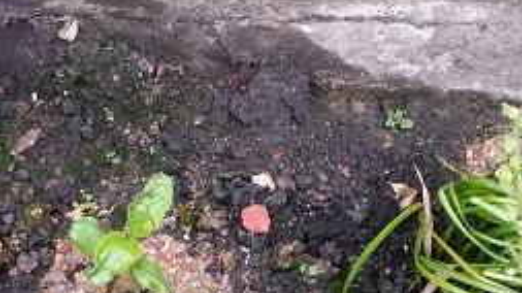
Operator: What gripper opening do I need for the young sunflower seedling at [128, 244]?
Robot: 7.6 cm
